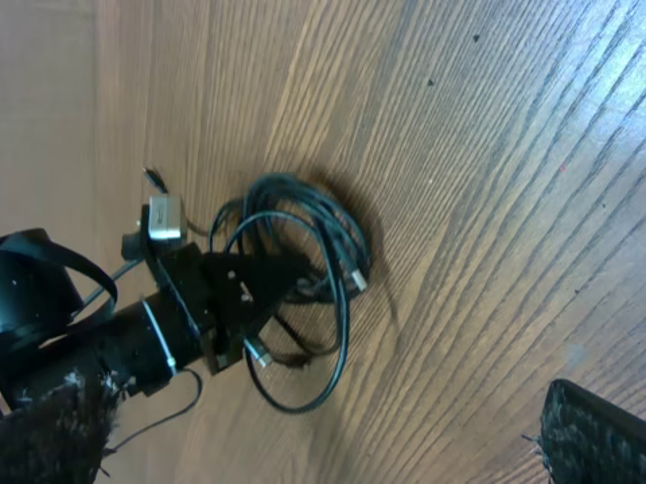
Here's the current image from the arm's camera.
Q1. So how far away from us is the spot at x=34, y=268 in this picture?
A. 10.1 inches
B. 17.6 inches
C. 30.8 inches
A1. A. 10.1 inches

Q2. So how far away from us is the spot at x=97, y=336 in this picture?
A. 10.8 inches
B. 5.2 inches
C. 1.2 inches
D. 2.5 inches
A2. A. 10.8 inches

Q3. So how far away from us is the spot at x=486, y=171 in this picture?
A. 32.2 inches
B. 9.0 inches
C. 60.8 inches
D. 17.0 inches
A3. B. 9.0 inches

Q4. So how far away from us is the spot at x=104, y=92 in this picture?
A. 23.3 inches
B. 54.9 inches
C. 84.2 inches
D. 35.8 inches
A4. A. 23.3 inches

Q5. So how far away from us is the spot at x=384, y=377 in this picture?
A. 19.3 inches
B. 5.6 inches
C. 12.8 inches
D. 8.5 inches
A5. C. 12.8 inches

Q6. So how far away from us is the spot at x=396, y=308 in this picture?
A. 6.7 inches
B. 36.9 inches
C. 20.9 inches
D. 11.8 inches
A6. D. 11.8 inches

